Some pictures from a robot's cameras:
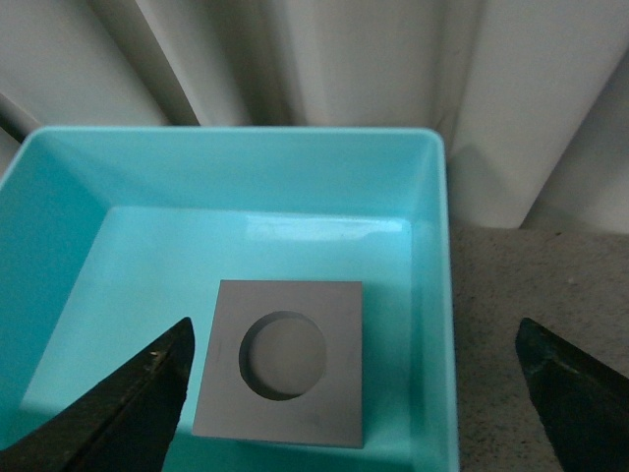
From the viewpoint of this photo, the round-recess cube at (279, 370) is twenty-three centimetres away.
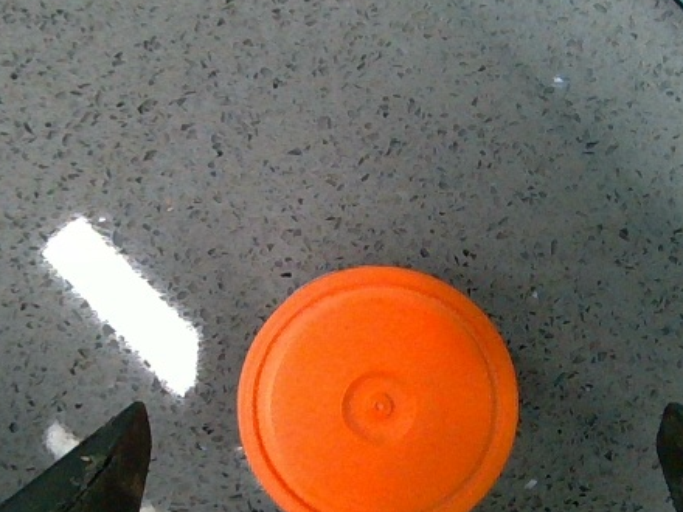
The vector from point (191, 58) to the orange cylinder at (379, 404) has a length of twelve centimetres.
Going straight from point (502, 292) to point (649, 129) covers six centimetres.
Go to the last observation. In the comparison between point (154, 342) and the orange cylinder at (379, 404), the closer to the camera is the orange cylinder at (379, 404).
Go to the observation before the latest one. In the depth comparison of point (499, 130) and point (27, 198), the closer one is point (499, 130).
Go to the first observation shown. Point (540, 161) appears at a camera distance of twenty-six centimetres.
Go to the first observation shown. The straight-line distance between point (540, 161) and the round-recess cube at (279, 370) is twenty-two centimetres.
